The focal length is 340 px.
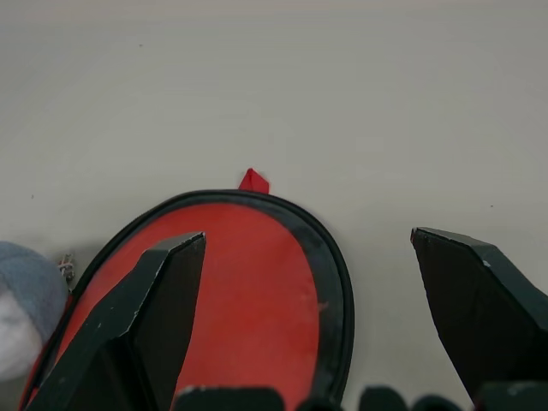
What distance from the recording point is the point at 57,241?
255 mm

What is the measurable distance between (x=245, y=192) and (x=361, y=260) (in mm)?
92

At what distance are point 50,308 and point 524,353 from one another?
0.22 metres

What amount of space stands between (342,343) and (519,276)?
12.1cm

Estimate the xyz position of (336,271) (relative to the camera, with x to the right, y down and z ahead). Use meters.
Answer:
(0.039, 0.039, 0.196)

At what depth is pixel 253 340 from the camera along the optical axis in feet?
0.60

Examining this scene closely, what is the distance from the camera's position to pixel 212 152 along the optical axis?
281 millimetres

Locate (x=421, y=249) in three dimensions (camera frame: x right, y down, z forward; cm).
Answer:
(4.4, 1.3, 9.7)

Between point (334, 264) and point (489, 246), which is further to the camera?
point (334, 264)

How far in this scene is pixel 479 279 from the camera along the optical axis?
71 millimetres

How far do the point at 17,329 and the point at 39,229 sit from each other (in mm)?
112

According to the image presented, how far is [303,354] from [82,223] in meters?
0.20

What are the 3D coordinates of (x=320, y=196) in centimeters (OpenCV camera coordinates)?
(3.6, -0.6, 23.8)

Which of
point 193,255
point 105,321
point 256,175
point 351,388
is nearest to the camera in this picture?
point 105,321

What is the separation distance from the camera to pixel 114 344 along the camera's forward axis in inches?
2.24

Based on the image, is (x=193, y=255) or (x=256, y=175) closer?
(x=193, y=255)

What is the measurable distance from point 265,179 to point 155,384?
0.20 meters

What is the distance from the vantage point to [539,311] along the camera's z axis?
6.0 cm

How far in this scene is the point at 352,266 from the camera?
0.20 metres

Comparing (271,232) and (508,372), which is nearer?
(508,372)

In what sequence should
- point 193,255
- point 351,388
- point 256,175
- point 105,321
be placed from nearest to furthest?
point 105,321
point 193,255
point 351,388
point 256,175

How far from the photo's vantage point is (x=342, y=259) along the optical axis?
201 mm

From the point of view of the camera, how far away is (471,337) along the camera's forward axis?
0.07 metres
